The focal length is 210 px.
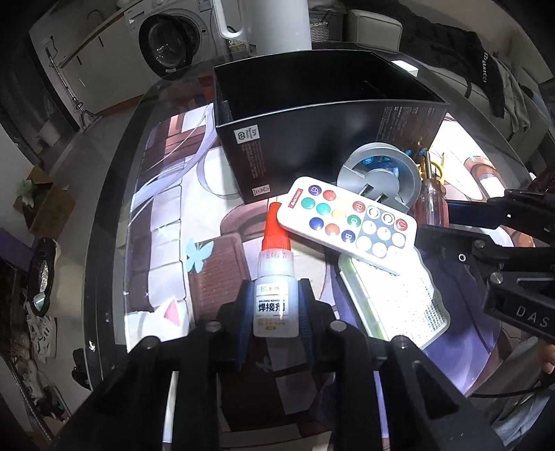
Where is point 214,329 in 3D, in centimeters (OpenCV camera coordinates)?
(-2.5, 3.9, 7.6)

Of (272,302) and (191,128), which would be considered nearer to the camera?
(272,302)

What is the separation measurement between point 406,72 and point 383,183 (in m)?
0.12

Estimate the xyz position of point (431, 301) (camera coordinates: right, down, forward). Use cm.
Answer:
(9.2, 4.2, 9.7)

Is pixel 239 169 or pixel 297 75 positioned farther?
pixel 297 75

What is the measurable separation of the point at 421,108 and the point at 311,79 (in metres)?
0.12

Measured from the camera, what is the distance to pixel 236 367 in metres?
0.07

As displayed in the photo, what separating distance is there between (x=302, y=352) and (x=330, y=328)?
4.8 cm

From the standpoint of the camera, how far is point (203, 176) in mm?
178

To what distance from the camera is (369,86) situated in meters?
0.18

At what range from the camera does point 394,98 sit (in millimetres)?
160

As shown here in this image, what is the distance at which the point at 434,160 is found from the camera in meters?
0.17

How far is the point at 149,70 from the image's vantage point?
881mm

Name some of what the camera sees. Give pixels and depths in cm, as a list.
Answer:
- black box (330,138): 11.9 cm
- glue bottle (275,295): 10.8 cm
- flat white packet (392,298): 10.2 cm
- remote control (347,218): 12.0 cm

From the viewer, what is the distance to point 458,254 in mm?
87

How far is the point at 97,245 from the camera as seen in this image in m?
0.16

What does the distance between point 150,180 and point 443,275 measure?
0.27 meters

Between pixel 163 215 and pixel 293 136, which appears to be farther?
pixel 163 215
